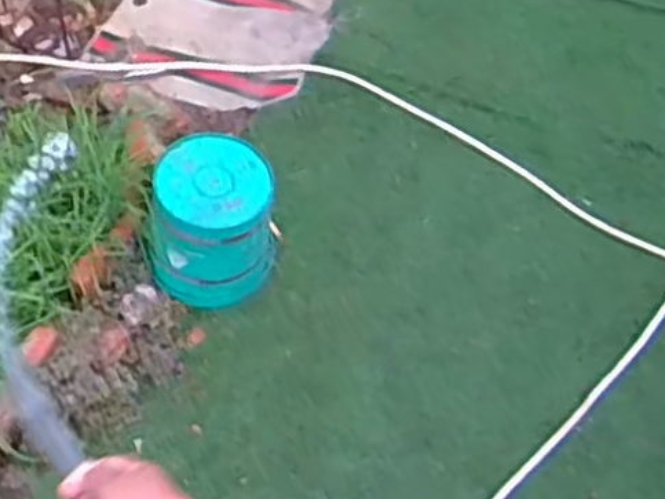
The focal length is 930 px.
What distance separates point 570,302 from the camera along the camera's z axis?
201.4 cm

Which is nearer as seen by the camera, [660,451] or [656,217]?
[660,451]

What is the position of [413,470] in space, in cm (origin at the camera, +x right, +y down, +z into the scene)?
(15.3, 41.7, 175.7)

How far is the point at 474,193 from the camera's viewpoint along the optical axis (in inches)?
84.50

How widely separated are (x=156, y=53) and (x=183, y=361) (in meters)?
0.919

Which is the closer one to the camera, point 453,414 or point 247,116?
point 453,414

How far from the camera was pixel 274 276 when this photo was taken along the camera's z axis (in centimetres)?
193.2

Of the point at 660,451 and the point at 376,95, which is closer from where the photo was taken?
the point at 660,451

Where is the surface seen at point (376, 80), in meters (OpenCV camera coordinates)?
(0.110, -0.425, 2.363)

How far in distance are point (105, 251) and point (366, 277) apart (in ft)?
1.796

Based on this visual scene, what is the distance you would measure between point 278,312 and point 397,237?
33.1 centimetres

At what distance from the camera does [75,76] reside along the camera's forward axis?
2266 millimetres

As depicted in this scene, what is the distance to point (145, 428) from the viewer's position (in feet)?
5.589

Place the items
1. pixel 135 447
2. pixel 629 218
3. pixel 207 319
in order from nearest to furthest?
pixel 135 447
pixel 207 319
pixel 629 218

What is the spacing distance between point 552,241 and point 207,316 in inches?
31.22

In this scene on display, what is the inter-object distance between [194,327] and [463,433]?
0.563m

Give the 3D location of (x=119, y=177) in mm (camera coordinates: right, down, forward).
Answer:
(-436, -148, 1886)

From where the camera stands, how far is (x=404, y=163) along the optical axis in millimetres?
2191

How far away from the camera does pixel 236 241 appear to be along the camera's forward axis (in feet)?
5.735

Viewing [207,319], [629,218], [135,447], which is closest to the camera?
[135,447]

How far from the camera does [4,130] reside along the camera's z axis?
2044 mm

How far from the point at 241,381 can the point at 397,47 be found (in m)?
1.045

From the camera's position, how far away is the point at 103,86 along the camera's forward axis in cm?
210.8
